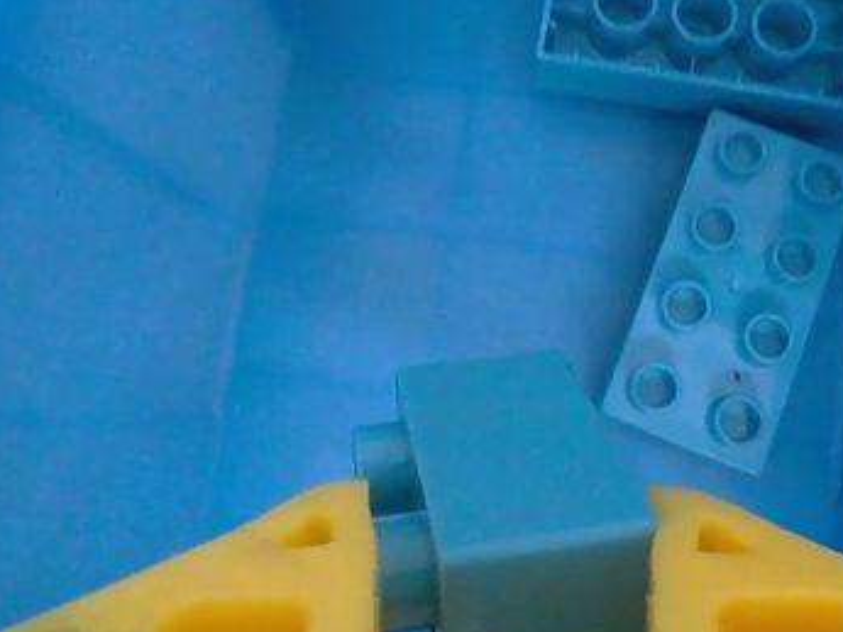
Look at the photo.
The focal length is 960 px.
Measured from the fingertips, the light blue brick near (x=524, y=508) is 1.5 cm away.
